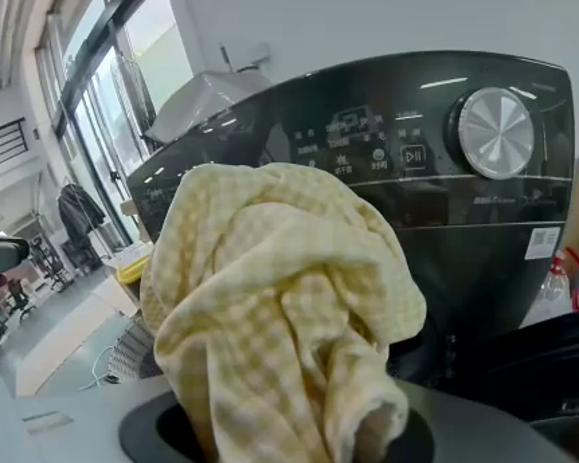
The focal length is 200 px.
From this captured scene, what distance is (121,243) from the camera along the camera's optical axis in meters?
3.041

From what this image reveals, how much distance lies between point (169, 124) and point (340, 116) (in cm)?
23.9

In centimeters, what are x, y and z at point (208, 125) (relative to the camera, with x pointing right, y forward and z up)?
(-8.3, 20.0, 11.5)

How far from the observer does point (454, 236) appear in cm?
16.0

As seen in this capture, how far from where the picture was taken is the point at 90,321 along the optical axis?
1.352m

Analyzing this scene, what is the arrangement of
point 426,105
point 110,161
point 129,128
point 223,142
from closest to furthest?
1. point 426,105
2. point 223,142
3. point 129,128
4. point 110,161

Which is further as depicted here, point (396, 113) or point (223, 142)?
point (223, 142)

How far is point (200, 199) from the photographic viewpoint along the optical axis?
80mm

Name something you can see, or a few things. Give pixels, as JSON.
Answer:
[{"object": "yellow checked cloth", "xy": [282, 318]}]

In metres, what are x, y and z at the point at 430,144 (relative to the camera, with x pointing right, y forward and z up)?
(0.109, 0.140, 0.070)

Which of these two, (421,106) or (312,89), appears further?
(312,89)

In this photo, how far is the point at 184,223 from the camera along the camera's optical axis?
7.7 centimetres

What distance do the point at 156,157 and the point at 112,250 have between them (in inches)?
165.46

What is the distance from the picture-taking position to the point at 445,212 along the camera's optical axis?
0.155m

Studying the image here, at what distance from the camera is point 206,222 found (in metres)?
0.077

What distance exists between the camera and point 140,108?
1435mm

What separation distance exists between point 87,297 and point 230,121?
10.515 ft

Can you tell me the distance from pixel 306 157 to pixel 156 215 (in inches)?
10.61
